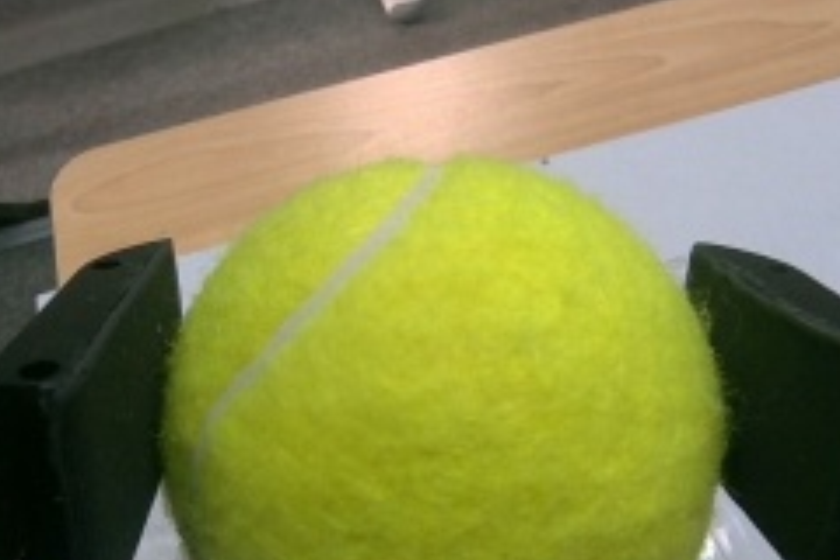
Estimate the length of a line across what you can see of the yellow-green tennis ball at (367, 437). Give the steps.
Real span ≈ 6.8 cm
Edges: (166, 437), (722, 437)
Span in the image = 722 − 166 = 556 px
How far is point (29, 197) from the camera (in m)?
1.268
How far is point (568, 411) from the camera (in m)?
0.079
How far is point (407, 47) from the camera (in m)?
1.415
